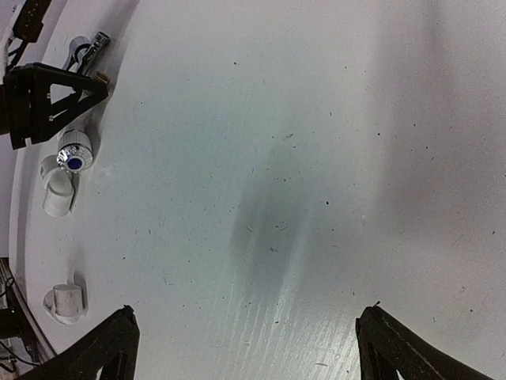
From the camera's point of view, which way should the gripper move to get away from the blue-centred chrome knob, right or left? Format: JSON
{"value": "right"}

If a loop walks image rows from top to bottom, which of the lone white fitting seen at (x=65, y=302) or the blue-centred chrome knob does it hit last? Format: JSON
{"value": "the lone white fitting"}

To bring the blue-centred chrome knob and the gripper together by moving only the blue-centred chrome knob, which way should it go in the camera view: right or left? Format: JSON
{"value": "right"}

If the image is revealed gradually from the bottom up, which of the blue-centred chrome knob or the lone white fitting seen at (x=65, y=302) appears first? Format: JSON
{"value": "the lone white fitting"}

If someone blew on the short white fitting seen at (x=58, y=191) from the side facing the middle of the photo, which way would it drift in the image, right or left? Format: JSON
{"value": "left"}

